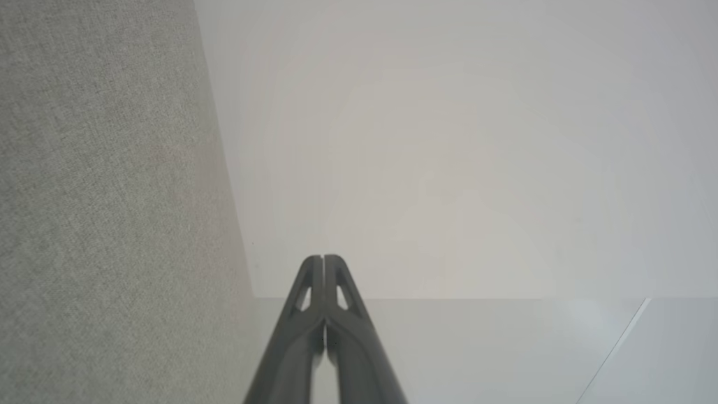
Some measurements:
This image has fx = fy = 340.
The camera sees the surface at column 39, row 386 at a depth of 13.8 centimeters.
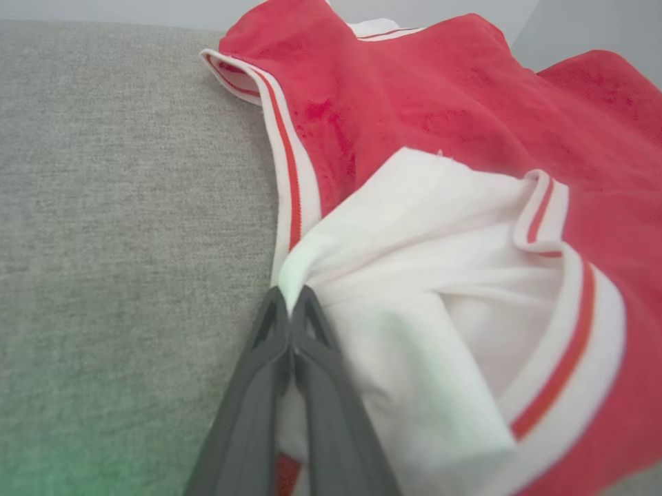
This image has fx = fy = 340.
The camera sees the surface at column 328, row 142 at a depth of 13.5 centimeters.
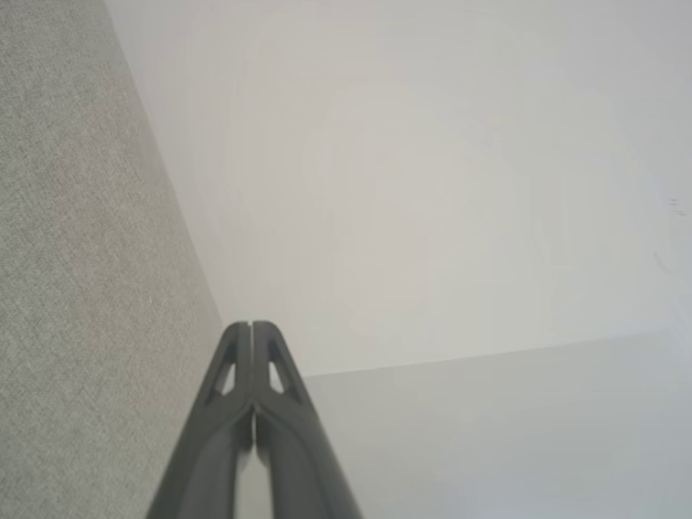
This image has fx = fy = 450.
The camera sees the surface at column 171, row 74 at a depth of 55.1 centimeters.
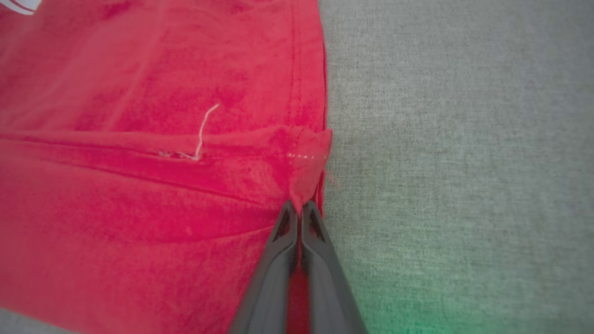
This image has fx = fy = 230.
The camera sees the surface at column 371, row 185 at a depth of 10.3 centimeters.
